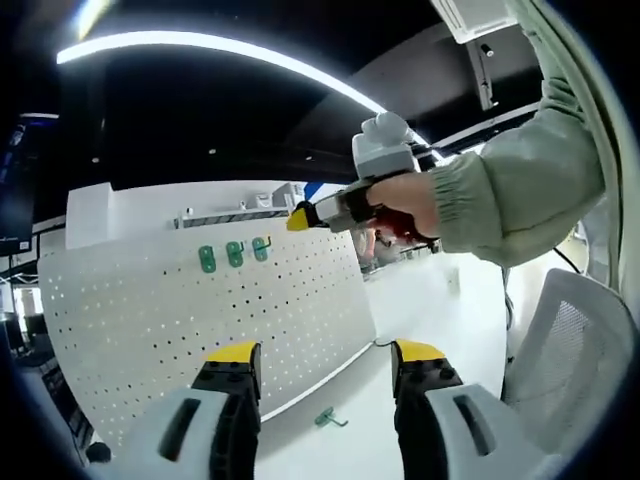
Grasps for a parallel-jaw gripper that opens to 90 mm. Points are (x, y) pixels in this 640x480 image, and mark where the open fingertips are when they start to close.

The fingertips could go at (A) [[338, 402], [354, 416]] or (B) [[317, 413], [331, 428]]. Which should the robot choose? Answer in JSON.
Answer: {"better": "B", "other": "misses"}

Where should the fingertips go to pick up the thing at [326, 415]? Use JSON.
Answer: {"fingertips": [[311, 415], [345, 414]]}

